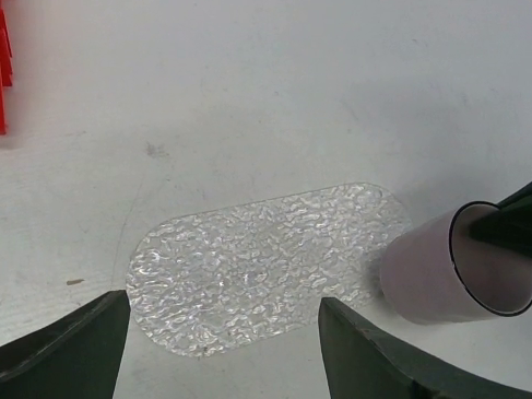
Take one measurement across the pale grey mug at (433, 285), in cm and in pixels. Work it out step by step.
True span: about 9.9 cm
Endpoints: (392, 305), (509, 251)
Span in the image = sqrt((509 - 392)^2 + (305 - 251)^2) = 129 px
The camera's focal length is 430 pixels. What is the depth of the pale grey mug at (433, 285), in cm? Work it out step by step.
Depth = focal length * true span / span in the image = 430 * 9.9 / 129 = 33.0 cm
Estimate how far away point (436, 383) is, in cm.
7.5
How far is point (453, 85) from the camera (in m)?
0.507
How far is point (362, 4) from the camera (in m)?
0.490
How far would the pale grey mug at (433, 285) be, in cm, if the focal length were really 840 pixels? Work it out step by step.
Depth = focal length * true span / span in the image = 840 * 9.9 / 129 = 64.5 cm
